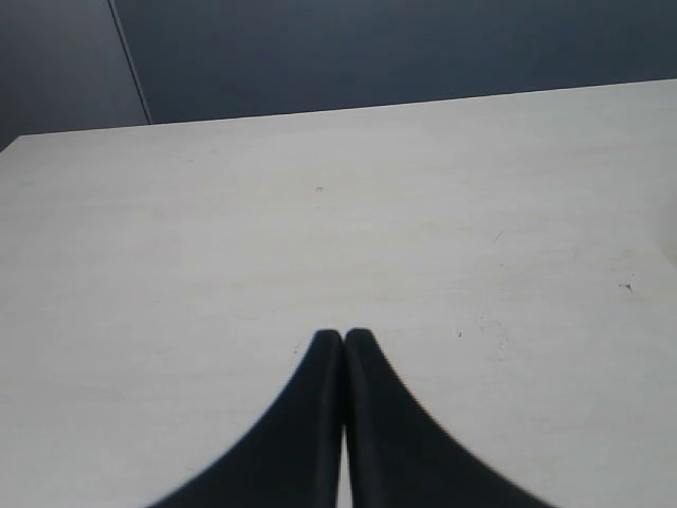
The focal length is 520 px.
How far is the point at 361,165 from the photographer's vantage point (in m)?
0.56

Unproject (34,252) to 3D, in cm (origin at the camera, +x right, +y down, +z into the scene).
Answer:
(-27.4, 2.0, 47.7)

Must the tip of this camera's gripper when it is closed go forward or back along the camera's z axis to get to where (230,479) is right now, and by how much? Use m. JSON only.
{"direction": "back", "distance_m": 0.057}

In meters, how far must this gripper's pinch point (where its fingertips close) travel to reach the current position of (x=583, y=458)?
0.22

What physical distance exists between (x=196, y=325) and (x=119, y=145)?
1.189ft

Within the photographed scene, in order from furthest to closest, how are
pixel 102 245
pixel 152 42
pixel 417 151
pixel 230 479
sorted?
pixel 152 42, pixel 417 151, pixel 102 245, pixel 230 479

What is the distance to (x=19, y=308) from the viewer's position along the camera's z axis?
41.6 centimetres

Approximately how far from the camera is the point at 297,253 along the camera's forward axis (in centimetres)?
44.3

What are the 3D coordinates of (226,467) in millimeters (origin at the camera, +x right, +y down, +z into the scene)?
(-14, 30, 66)

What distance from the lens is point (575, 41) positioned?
0.90m

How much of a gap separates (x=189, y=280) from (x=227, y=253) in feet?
0.14

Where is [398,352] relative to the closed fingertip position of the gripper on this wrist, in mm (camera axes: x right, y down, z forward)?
(39, 49, 224)

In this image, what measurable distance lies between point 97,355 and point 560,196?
41.1 cm

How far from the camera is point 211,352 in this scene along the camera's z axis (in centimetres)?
35.8

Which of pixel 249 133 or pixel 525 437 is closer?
pixel 525 437

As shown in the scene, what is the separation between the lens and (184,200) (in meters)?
0.53

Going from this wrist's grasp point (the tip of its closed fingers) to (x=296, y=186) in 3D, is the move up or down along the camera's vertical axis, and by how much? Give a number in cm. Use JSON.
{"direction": "up", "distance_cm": 7.7}

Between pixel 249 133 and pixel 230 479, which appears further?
pixel 249 133

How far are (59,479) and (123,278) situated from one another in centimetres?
17.6

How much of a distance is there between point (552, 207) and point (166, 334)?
34.4 cm

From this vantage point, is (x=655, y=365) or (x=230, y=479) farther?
(x=655, y=365)

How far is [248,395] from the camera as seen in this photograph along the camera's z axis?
326mm

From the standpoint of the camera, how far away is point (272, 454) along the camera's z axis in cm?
6.9

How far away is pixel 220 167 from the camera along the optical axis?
23.03 inches

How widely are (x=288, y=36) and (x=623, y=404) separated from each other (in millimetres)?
768

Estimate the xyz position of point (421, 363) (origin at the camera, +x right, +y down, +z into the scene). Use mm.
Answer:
(55, 85, 335)

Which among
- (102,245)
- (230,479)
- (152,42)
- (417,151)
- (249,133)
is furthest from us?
(152,42)
